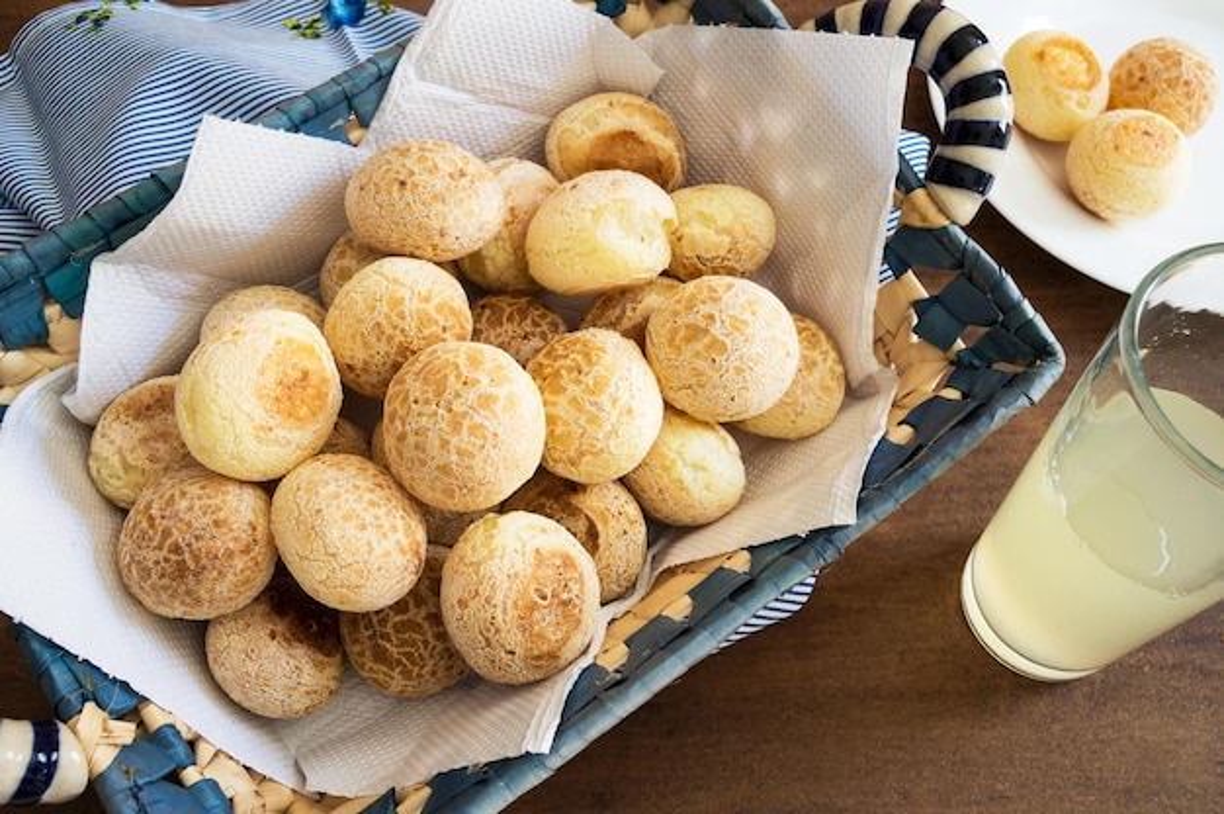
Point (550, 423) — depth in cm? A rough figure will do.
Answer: 52
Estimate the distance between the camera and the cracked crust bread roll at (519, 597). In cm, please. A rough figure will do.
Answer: 49
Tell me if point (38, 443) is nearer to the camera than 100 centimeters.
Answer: Yes.
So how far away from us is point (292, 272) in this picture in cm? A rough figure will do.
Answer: 59
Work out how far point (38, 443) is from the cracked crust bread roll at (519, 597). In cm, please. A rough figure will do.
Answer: 16
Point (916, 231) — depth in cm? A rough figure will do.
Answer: 55
